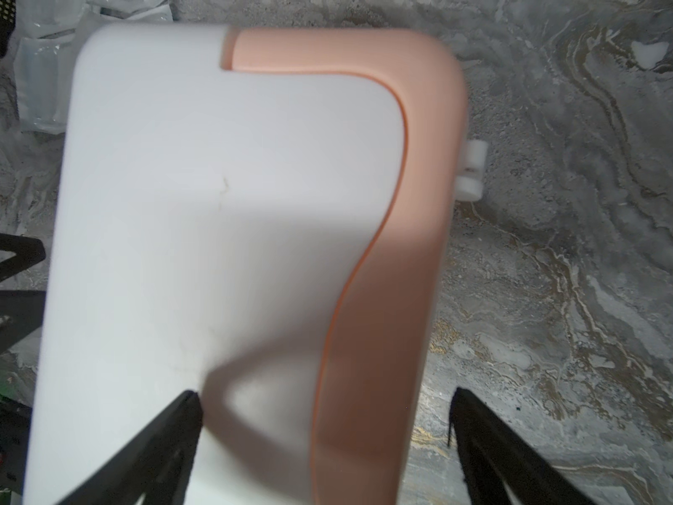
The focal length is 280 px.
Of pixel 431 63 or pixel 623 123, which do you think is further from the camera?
pixel 623 123

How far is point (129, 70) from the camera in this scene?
0.297 ft

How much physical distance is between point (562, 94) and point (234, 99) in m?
0.25

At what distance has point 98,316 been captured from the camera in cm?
9.8

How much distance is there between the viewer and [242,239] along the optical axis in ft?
0.28

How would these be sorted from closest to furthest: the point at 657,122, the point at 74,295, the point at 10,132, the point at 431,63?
the point at 431,63 < the point at 74,295 < the point at 657,122 < the point at 10,132

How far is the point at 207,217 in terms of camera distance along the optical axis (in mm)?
88

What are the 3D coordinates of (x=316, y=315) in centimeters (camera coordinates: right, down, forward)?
(-0.6, 1.7, 8.4)

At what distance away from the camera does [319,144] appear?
0.08m

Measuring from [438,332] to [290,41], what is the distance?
21.3cm

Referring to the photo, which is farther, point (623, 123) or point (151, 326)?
point (623, 123)

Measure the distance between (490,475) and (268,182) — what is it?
0.10 m

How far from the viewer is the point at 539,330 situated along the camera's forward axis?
21.8 cm

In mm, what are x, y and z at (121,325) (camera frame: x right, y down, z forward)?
(-74, 24, 96)

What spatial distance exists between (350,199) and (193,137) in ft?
0.17

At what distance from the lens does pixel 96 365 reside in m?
0.10

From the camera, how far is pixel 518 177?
0.22 m

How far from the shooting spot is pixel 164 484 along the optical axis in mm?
78

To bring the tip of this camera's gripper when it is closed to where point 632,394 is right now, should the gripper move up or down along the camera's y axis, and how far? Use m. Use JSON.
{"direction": "down", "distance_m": 0.045}

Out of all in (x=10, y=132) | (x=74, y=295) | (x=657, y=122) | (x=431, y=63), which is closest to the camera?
(x=431, y=63)

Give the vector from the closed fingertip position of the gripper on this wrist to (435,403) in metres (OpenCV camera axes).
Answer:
(0.082, 0.065, 0.136)

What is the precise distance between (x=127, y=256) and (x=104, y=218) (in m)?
0.01

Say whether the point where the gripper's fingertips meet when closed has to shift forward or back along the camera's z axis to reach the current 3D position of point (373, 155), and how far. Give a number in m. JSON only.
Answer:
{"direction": "back", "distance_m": 0.018}

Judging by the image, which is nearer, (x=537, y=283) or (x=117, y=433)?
(x=117, y=433)

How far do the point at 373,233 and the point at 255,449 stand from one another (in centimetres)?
7.4

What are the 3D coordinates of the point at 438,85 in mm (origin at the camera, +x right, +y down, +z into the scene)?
(27, -42, 75)

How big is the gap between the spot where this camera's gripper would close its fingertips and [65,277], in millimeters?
103
